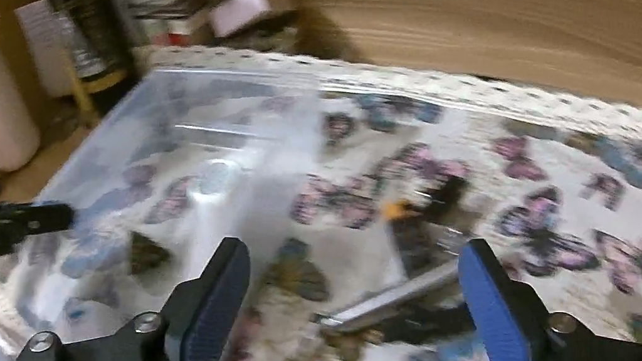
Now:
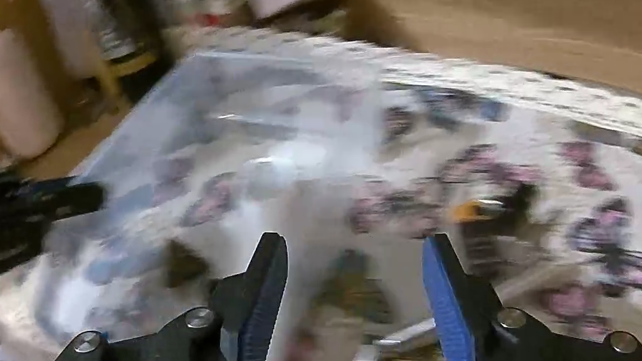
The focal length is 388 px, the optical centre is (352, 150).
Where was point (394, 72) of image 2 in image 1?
[337, 82]
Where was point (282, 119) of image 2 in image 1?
[237, 127]
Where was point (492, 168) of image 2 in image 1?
[425, 164]
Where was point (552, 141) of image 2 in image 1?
[484, 138]
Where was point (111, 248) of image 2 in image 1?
[84, 246]
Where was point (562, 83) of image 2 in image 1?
[497, 84]
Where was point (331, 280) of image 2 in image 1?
[275, 265]
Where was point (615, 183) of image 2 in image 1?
[546, 174]
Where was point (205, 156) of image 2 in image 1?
[168, 162]
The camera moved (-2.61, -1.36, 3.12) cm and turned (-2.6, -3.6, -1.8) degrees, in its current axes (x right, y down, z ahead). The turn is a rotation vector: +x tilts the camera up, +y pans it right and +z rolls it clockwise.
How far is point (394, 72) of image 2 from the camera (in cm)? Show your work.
In image 1: (337, 82)
Lens distortion: small
With the camera's turn undone = (337, 82) rotated by (2.6, 3.6, 1.8) degrees = (364, 64)
Parallax in x = 364 - 394 = -30 px
Pixels from centre = 364 - 352 = 12 px
Depth = (focal length * move right - pixels from centre * move ahead) / parallax = (388 * (-2.61) - 12 * 3.12) / (-30) = (-1012.68 - 37.44) / (-30) = -1050.12 / (-30) = 35.0 cm
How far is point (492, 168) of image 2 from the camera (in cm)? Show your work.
In image 1: (425, 164)
Lens distortion: too large to triangulate
Depth by eye ~ 27.3 cm
